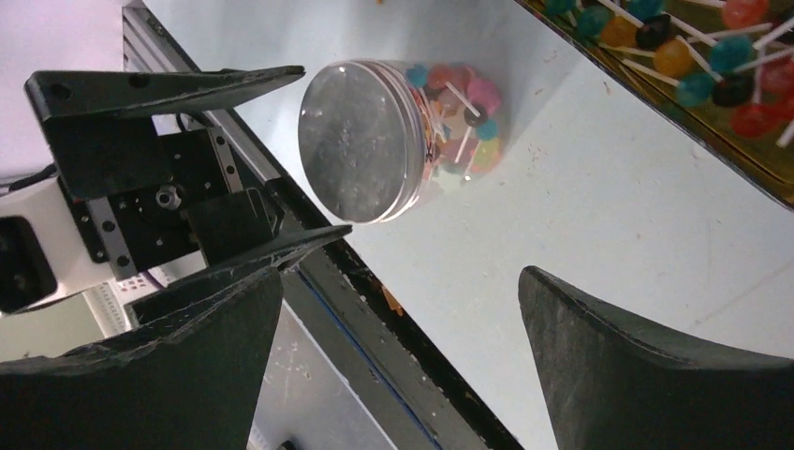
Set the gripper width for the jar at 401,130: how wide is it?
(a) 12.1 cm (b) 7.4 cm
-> (b)
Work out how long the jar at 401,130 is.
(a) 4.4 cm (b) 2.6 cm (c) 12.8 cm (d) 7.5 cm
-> (c)
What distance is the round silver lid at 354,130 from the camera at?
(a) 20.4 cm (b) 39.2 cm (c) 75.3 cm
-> (a)
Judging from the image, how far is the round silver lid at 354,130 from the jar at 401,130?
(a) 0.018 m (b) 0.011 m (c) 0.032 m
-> (c)
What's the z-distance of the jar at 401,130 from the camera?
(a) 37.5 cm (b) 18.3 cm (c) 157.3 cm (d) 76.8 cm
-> (b)
